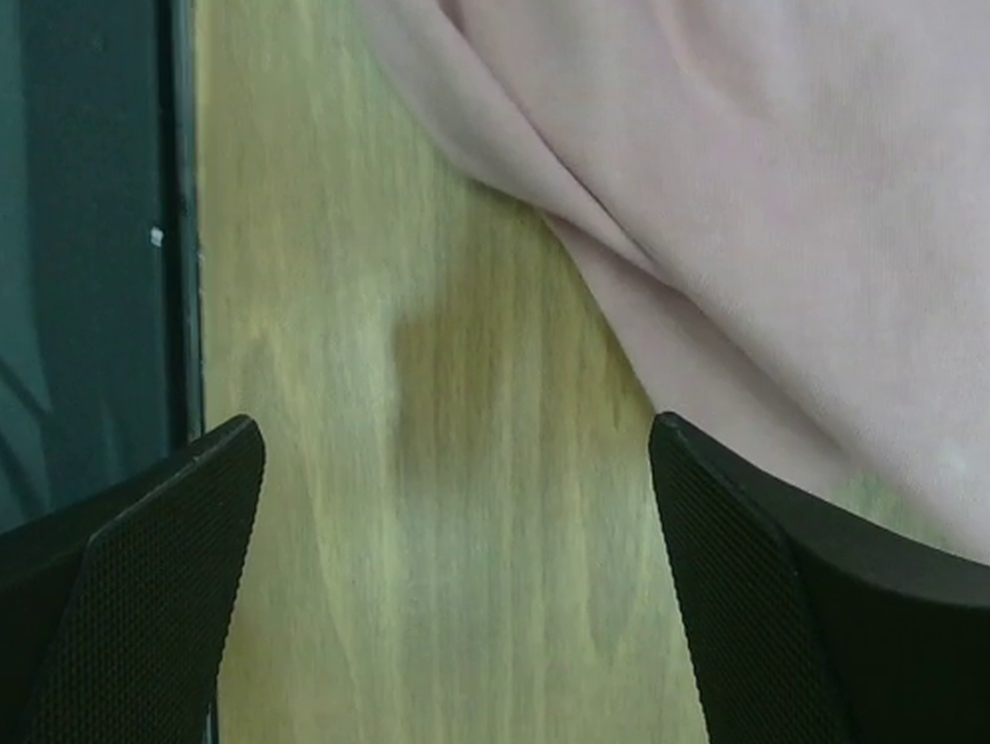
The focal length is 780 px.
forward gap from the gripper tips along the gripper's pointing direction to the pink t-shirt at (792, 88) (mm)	79
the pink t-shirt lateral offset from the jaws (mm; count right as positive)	80
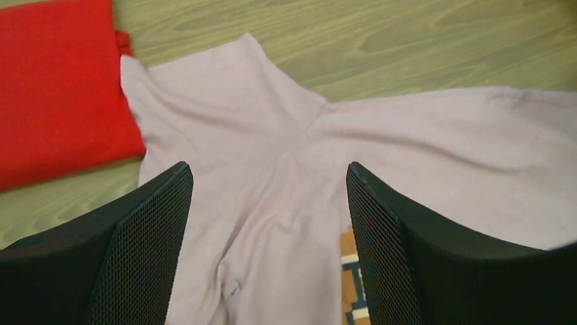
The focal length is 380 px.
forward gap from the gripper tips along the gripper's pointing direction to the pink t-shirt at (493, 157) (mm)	156
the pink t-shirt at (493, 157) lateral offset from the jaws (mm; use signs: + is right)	237
